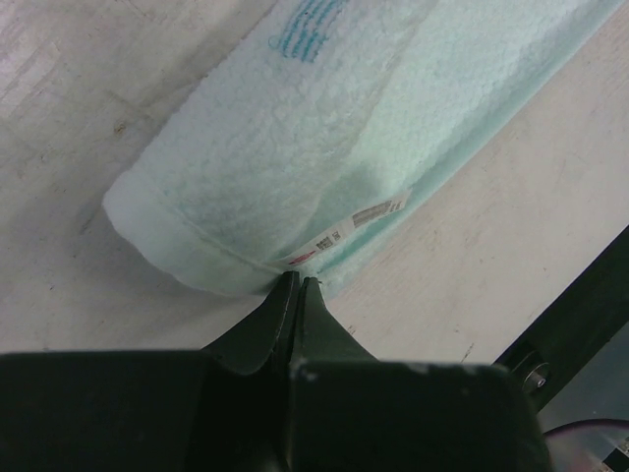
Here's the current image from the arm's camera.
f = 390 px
Need depth of the small label from the camera. Measure in centimetres. Answer in JSON.

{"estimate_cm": 14.3}

Give a pixel on the towel, and its distance along the optical axis in centimetres. Answer in JSON.

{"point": [295, 147], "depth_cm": 11.1}

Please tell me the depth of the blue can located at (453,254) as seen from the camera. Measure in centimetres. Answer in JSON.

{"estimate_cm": null}

